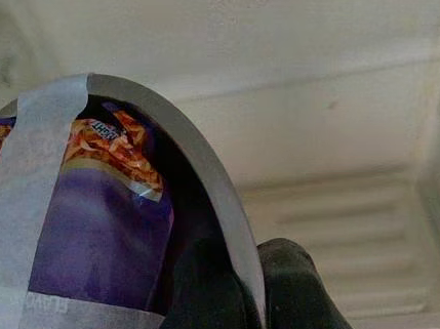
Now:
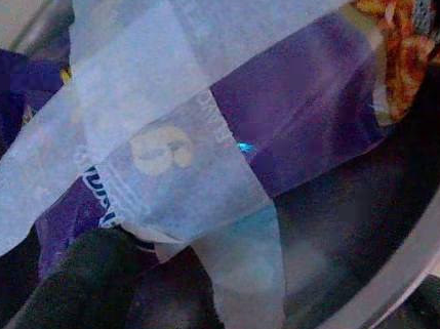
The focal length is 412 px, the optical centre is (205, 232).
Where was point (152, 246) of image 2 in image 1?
moved
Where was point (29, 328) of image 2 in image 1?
on the gripper
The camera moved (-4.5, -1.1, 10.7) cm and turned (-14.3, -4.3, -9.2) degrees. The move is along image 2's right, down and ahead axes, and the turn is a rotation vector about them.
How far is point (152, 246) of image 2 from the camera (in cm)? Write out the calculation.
Same point in image 1: it moved, so can't triangulate
Estimated depth ≈ 9.4 cm
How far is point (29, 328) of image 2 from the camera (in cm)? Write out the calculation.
Same point in image 1: it moves with the camera, so can't triangulate
Estimated depth ≈ 6.0 cm
